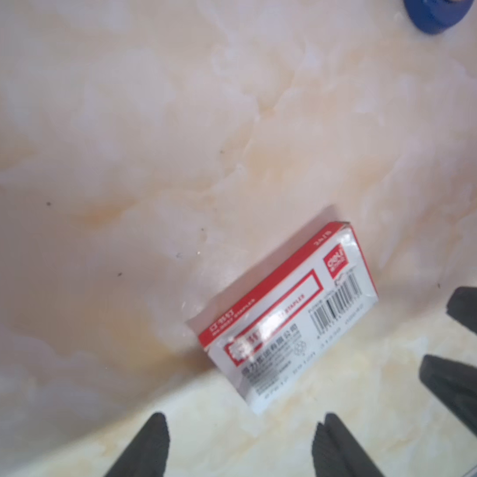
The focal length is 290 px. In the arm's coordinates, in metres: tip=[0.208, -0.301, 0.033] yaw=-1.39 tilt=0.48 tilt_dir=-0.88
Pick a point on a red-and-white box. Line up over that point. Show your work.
Red-and-white box: pixel (263, 342)
Spot straight below the gripper: (213, 382)
Gap right in the picture ≈ 0.016 m
Gap up in the picture ≈ 0.018 m
Picture right, in the arm's axes = (cos(yaw), sin(yaw)) = (cos(-1.39), sin(-1.39)) = (0.180, -0.984)
Picture up, in the arm's axes = (-sin(yaw), cos(yaw)) = (0.984, 0.180)
Move = gap right × picture right + gap up × picture up = 0.016 × (0.180, -0.984) + 0.018 × (0.984, 0.180) = (0.021, -0.013) m
Target = tip + move = (0.208, -0.301) + (0.021, -0.013) = (0.229, -0.314) m
Distance to move = √(0.021² + (-0.013)²) = 0.025 m
Lined up already (within 0.02 m)? 0.025 ≥ 0.02, so no
